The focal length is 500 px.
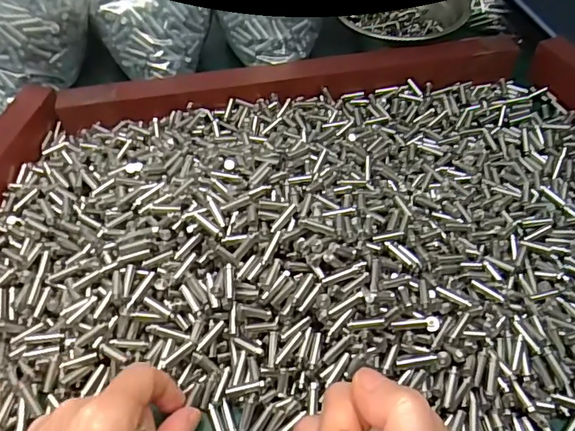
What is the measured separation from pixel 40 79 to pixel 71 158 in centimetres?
12.0

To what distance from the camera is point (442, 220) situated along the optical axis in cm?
33.2

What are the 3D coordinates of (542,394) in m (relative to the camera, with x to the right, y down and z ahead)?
(0.135, 0.095, 0.265)

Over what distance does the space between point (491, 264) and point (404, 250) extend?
62 millimetres

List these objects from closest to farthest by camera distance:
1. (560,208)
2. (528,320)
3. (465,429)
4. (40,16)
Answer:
(465,429), (528,320), (560,208), (40,16)

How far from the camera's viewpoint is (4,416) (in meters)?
0.273

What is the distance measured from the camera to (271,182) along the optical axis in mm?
316

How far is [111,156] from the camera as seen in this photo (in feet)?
1.216

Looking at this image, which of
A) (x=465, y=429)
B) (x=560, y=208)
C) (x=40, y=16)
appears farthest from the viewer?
(x=40, y=16)

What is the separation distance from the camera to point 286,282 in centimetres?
27.9

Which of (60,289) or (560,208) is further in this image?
(560,208)

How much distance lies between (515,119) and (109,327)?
35.0 cm

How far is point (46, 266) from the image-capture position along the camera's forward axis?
12.66 inches

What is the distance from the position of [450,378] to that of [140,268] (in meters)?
0.183

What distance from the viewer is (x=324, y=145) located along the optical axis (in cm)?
38.1

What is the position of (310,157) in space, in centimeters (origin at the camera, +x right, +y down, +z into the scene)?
(1.6, -4.0, 34.8)

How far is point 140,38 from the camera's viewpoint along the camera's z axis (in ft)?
1.434

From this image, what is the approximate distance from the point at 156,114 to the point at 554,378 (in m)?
0.342

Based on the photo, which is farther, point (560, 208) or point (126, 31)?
point (126, 31)

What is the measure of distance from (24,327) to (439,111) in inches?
13.63

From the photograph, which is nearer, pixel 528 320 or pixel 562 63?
pixel 528 320

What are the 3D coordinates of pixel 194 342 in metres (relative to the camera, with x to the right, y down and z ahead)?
(-0.051, 0.070, 0.278)

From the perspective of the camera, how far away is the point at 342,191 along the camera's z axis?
12.91 inches
